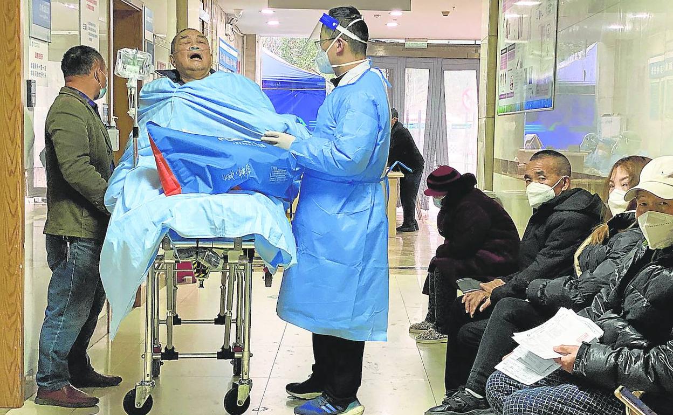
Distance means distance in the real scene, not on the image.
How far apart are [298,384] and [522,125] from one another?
301 cm

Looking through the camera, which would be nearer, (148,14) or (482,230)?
(482,230)

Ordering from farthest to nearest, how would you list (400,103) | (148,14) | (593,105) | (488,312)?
(400,103), (148,14), (593,105), (488,312)

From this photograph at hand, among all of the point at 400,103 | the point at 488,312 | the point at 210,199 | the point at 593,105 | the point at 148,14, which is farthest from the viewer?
the point at 400,103

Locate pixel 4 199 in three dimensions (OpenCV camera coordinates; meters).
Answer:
(-1.32, -0.03, 2.94)

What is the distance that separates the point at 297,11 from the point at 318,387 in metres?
6.88

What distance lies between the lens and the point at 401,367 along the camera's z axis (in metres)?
3.76

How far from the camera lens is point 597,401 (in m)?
2.03

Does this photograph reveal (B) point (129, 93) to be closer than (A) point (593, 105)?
Yes

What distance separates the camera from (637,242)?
2.44 m

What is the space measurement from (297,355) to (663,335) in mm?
2309

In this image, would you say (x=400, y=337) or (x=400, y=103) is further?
(x=400, y=103)

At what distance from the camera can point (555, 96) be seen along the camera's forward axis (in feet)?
14.8

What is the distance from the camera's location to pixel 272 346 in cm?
410

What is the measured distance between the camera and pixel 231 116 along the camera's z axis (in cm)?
284

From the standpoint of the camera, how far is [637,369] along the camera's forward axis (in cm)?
185

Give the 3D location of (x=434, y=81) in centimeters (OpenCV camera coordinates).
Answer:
(163, -211, 1227)

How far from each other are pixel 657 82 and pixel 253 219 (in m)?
1.76

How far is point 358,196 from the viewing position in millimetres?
2869

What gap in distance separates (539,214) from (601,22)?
4.15ft

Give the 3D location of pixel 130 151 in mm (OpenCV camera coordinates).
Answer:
(-820, -222, 2928)

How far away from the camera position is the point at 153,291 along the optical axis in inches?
111

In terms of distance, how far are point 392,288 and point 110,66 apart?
2.73 meters
